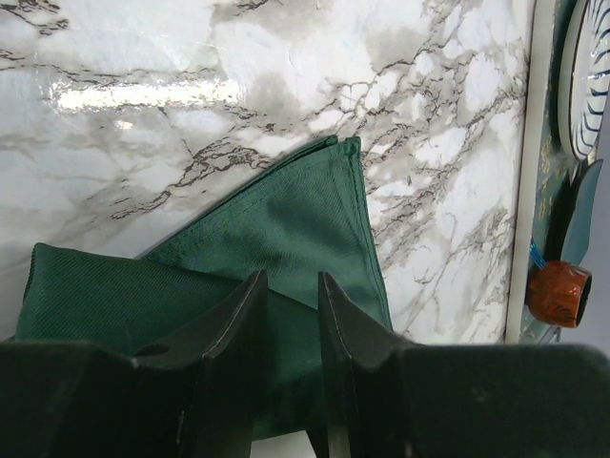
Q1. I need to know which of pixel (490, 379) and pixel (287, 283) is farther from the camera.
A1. pixel (287, 283)

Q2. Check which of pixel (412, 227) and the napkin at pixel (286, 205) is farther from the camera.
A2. pixel (412, 227)

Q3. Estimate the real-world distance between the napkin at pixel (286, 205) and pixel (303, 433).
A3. around 0.135 m

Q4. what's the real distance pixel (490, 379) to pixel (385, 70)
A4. around 0.204 m

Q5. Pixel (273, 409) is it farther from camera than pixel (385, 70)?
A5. nope

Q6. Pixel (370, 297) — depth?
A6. around 0.233 m

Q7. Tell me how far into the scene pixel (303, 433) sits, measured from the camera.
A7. around 0.214 m

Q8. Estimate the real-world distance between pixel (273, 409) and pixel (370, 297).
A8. around 0.091 m

